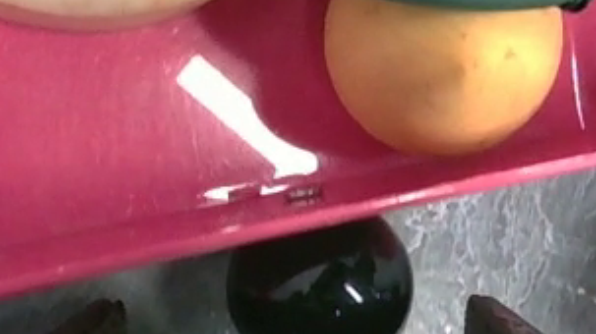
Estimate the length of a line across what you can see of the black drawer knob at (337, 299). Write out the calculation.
Real size ≈ 2.9 cm
Endpoints: (233, 323), (412, 282)
Size in pixels = √((412 − 233)² + (323 − 282)²) = 184 px
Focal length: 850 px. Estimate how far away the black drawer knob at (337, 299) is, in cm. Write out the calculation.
Distance from the camera = focal length × real size ÷ size in pixels = 850 × 2.9 ÷ 184 = 13.4 cm
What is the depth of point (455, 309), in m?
0.176
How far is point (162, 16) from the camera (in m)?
0.142
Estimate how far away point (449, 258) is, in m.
0.176
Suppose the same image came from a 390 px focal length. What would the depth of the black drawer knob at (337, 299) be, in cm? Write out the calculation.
Distance from the camera = focal length × real size ÷ size in pixels = 390 × 2.9 ÷ 184 = 6.1 cm
